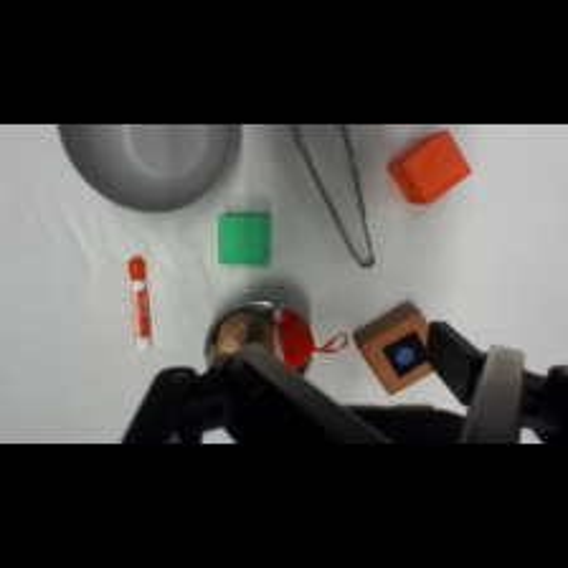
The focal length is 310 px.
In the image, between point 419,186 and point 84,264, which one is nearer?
point 419,186

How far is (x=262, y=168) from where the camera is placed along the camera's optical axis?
375 mm

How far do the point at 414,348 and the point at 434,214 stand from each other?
0.573 feet

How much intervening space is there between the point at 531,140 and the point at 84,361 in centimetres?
65.1

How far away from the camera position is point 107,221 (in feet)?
1.276

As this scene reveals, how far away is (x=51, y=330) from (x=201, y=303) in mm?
214

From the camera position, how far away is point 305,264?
406 mm

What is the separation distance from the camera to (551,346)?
43.7 centimetres

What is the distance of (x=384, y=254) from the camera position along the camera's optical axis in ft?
1.324

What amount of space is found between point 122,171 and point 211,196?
0.105 metres

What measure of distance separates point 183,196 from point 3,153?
228 mm

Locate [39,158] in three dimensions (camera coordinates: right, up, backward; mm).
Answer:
(-296, 156, -369)

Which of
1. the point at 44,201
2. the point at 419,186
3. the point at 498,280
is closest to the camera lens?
the point at 419,186

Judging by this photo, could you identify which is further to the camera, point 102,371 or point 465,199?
point 102,371

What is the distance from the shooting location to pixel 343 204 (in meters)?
0.386

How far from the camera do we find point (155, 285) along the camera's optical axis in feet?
1.349

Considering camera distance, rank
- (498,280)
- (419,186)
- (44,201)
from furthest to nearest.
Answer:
(498,280) → (44,201) → (419,186)

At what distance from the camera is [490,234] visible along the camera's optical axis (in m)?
0.398

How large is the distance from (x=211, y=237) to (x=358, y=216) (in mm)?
190

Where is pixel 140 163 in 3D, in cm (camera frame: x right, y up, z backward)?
(-17.4, 15.0, -36.9)

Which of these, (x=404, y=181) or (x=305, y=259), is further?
(x=305, y=259)

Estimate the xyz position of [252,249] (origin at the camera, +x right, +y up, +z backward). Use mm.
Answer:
(-37, 44, -351)

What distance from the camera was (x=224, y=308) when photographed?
42.0 cm
